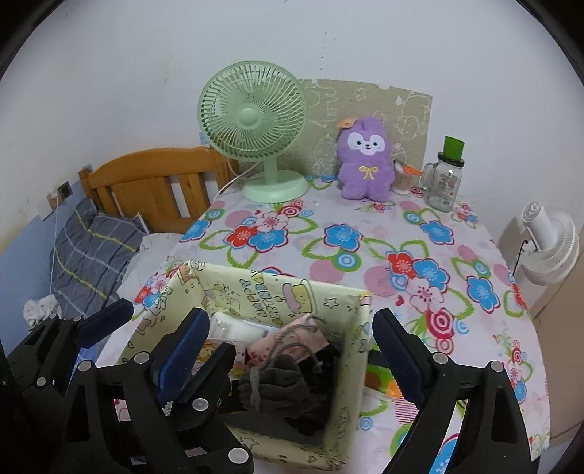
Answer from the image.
<question>What is the true 3D distance from the point at column 245, row 387 to the point at column 345, row 157?
(a) 20.2 inches (b) 10.1 inches</question>
<answer>a</answer>
<question>I'd like the distance from the camera to the point at column 245, row 387.
(a) 10.5 inches (b) 6.0 inches</question>
<answer>b</answer>
<question>How far off is the point at column 312, row 163 from whoever took this picture?
(a) 25.0 inches (b) 45.3 inches (c) 13.8 inches (d) 82.0 inches</question>
<answer>a</answer>
<question>how far away is the point at column 345, row 157 from the camera in this shot
(a) 19.8 inches (b) 36.8 inches (c) 10.7 inches (d) 68.4 inches</question>
<answer>a</answer>
<question>In this picture, how far from the camera is the point at column 362, row 187?
(a) 19.6 inches (b) 34.6 inches</question>
<answer>a</answer>
<question>Okay, how far behind the point at column 272, row 73 does the point at column 212, row 67 sit?
(a) 6.0 inches (b) 3.5 inches</question>
<answer>a</answer>
